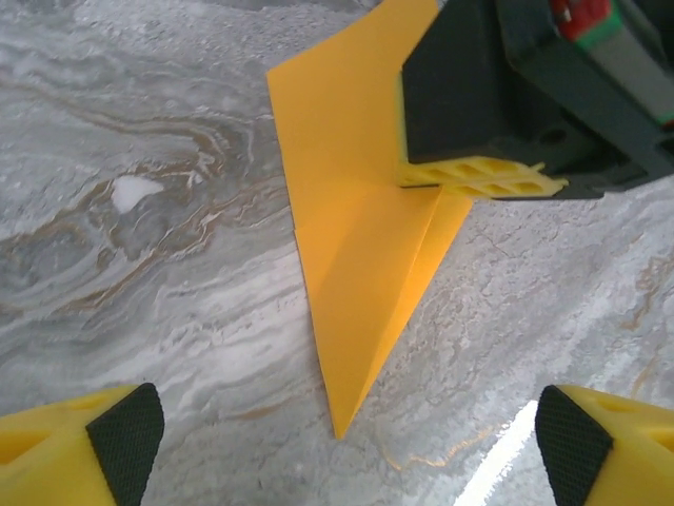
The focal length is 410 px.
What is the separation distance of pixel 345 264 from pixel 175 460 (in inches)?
3.86

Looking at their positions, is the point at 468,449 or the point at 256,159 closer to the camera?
the point at 468,449

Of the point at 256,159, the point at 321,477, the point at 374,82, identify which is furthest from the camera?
the point at 256,159

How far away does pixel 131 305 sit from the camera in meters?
0.167

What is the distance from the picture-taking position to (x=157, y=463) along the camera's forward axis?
5.78 inches

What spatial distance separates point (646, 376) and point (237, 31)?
0.924 ft

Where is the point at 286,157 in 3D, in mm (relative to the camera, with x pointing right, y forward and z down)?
(-28, 206, -48)

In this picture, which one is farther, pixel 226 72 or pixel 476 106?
pixel 226 72

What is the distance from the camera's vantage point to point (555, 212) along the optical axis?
0.224 m

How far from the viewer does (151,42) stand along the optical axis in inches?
8.85

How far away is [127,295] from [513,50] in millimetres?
162

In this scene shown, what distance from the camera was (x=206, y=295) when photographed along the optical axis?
174mm

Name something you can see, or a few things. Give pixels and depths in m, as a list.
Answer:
- orange paper plane (358, 254): 0.175 m

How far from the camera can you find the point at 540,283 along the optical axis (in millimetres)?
205

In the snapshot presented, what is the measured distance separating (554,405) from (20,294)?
0.189 meters

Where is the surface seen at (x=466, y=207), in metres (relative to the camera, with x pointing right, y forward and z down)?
(0.062, 0.206, -0.023)

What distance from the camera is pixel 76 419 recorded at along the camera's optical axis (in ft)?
0.239

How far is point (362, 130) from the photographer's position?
0.597ft
